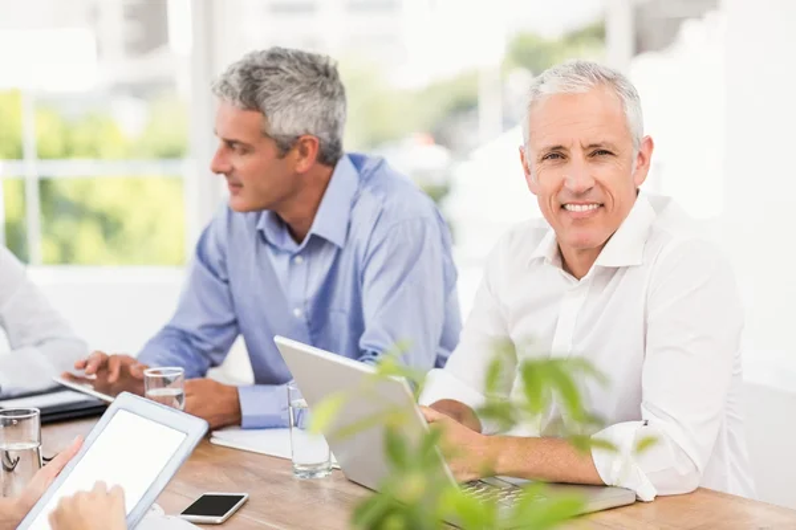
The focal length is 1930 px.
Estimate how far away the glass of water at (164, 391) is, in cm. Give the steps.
Edge pixels: (177, 367), (177, 409)
Actual size parallel to the image plane ≈ 5.2 cm
Size in the image = 409 − 367 = 42 px
Distance = focal length × actual size / size in the image = 1930 × 5.2 / 42 = 239.0 cm
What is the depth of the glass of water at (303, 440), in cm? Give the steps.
Edge pixels: (293, 381), (300, 478)
Actual size parallel to the image plane ≈ 11.0 cm
Size in the image = √((300 − 293)² + (478 − 381)²) = 97 px
Distance = focal length × actual size / size in the image = 1930 × 11.0 / 97 = 218.9 cm
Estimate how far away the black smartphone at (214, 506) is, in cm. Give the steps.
Edge pixels: (179, 516), (248, 495)
Actual size parallel to the image plane ≈ 7.7 cm
Size in the image = √((248 − 179)² + (516 − 495)²) = 72 px
Distance = focal length × actual size / size in the image = 1930 × 7.7 / 72 = 206.4 cm
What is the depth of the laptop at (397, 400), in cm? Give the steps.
Edge pixels: (274, 336), (621, 506)
Actual size parallel to the image plane ≈ 40.9 cm
Size in the image = √((621 − 274)² + (506 − 336)²) = 386 px
Distance = focal length × actual size / size in the image = 1930 × 40.9 / 386 = 204.5 cm
